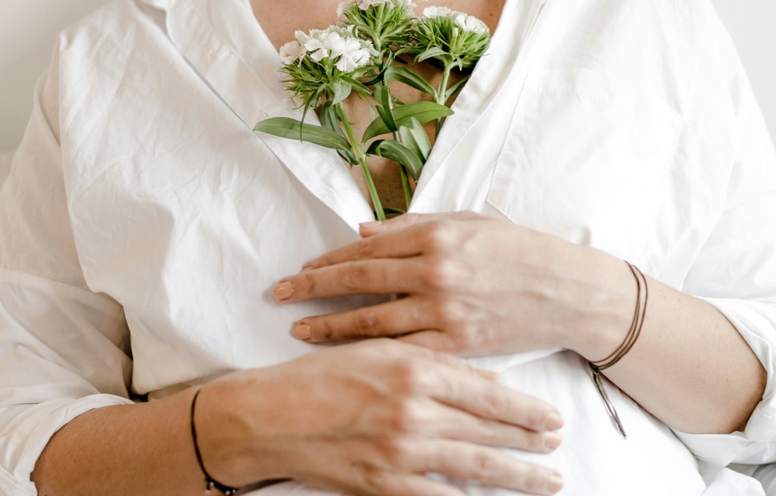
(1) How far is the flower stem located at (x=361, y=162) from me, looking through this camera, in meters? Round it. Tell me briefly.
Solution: Measured from the camera, the flower stem located at (x=361, y=162) is 0.52 m away.
